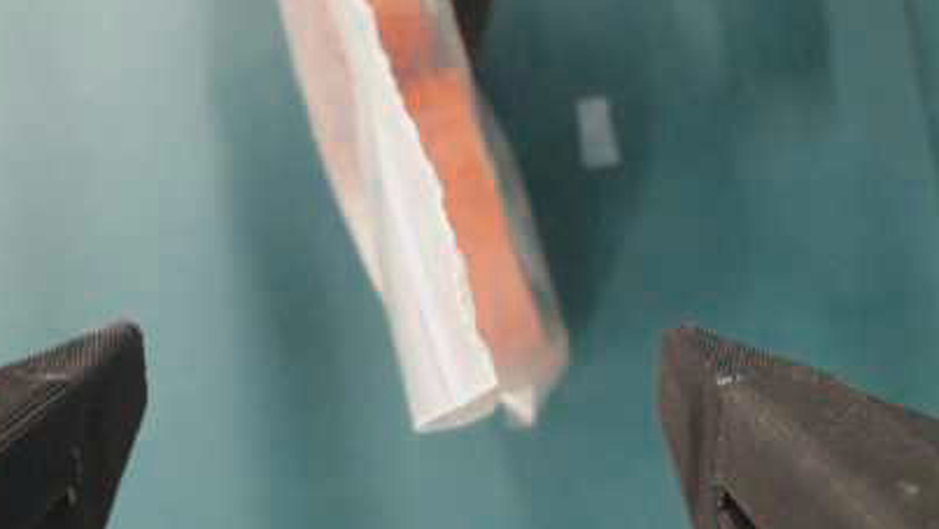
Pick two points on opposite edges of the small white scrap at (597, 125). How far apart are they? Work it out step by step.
Physical span ≈ 1.9 cm
Opposite edges: (594, 96), (602, 167)
Span in the image = √((602 - 594)² + (167 - 96)²) = 71 px
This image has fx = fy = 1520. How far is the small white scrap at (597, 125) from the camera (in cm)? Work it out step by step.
Depth = focal length · physical span / span in the image = 1520 · 1.9 / 71 = 40.7 cm
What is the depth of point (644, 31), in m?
0.403
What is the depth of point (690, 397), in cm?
13.9
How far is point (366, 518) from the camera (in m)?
0.384
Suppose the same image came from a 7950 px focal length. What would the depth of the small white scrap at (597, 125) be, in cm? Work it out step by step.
Depth = focal length · physical span / span in the image = 7950 · 1.9 / 71 = 212.7 cm
